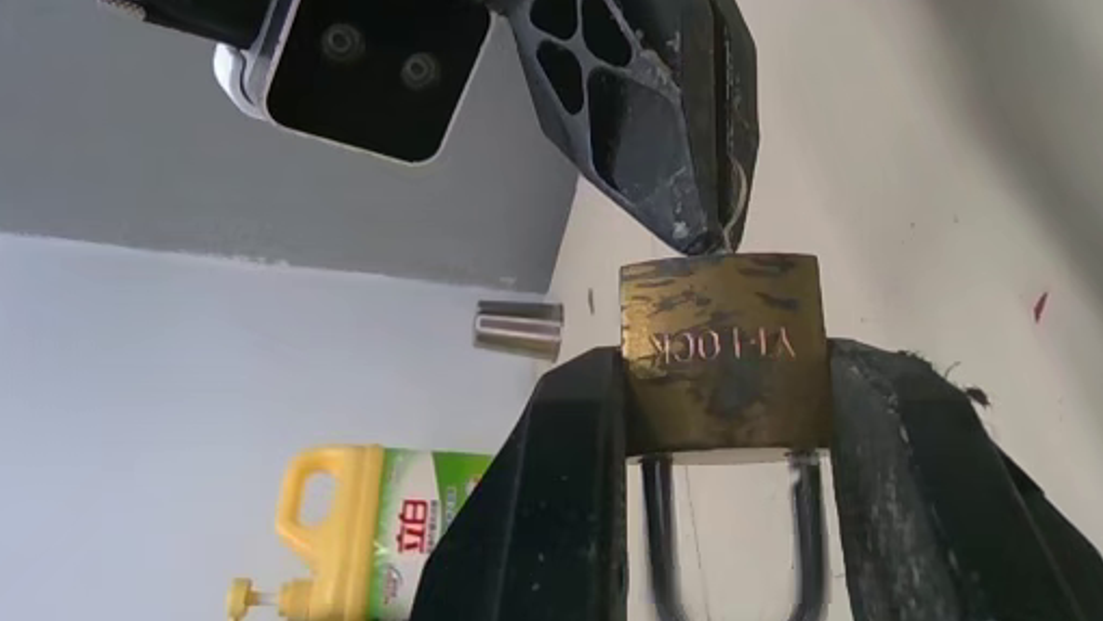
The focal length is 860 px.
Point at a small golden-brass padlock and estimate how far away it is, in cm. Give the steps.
Position in the image: (725, 345)
Edges: (722, 256), (730, 459)
Apparent span = √((730 - 722)² + (459 - 256)²) = 203 px
True span ≈ 2.3 cm
Distance from the camera = focal length × true span / apparent span = 860 × 2.3 / 203 = 9.7 cm
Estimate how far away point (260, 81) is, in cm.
15.8
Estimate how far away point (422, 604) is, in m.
0.064
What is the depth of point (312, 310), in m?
0.821
